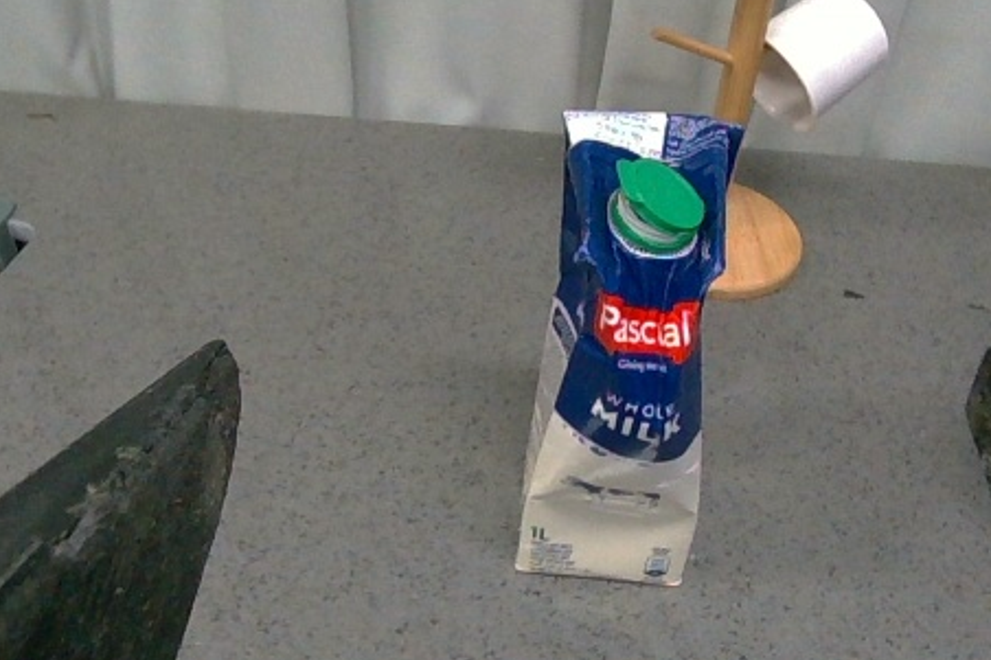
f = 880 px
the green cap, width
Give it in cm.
3.0 cm

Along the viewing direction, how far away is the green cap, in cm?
28.4 cm

